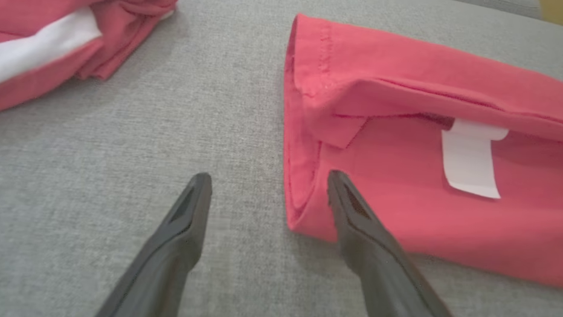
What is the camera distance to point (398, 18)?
25.2cm

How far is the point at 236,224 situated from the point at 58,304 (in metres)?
0.07

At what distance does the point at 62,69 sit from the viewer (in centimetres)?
13.1

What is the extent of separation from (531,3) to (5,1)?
734 mm

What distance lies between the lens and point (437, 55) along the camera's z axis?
0.16 meters

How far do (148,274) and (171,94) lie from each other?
0.11m

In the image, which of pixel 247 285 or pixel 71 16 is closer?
pixel 247 285

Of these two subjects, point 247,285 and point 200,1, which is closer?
point 247,285

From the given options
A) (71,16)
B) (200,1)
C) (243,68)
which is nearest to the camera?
(71,16)

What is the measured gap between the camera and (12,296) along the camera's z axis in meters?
0.09

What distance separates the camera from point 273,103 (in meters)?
0.16

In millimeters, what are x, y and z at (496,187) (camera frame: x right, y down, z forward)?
(101, 14, 141)

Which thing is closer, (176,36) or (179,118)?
(179,118)

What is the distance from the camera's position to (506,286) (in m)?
0.12

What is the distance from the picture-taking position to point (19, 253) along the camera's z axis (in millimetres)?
101

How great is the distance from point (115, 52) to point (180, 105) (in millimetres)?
49

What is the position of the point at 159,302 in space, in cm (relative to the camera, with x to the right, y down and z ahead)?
(-2.6, 3.1, 6.2)

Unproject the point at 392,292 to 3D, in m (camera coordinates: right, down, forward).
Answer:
(0.025, 0.030, 0.067)

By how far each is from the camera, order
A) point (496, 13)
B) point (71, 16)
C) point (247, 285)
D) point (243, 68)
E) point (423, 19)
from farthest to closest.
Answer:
point (496, 13) > point (423, 19) > point (243, 68) > point (71, 16) > point (247, 285)

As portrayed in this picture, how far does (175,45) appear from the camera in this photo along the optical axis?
0.593ft

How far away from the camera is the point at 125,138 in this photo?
0.13 m

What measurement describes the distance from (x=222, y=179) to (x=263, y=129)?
0.116 feet

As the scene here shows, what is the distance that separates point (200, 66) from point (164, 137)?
2.21 inches
